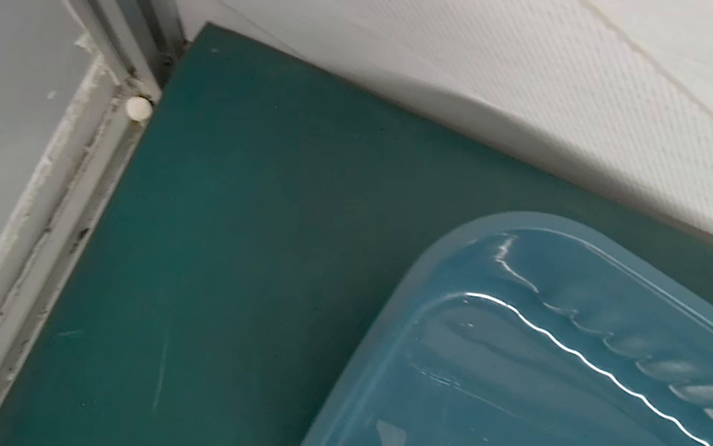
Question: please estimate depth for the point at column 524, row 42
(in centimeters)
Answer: 18.7 centimeters.

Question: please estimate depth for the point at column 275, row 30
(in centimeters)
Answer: 23.2 centimeters.

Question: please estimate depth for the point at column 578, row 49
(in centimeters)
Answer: 17.9 centimeters.

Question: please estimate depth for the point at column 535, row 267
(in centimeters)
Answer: 18.9 centimeters.

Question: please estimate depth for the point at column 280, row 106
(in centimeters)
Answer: 23.2 centimeters.

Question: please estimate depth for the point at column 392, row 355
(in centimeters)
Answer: 20.6 centimeters.

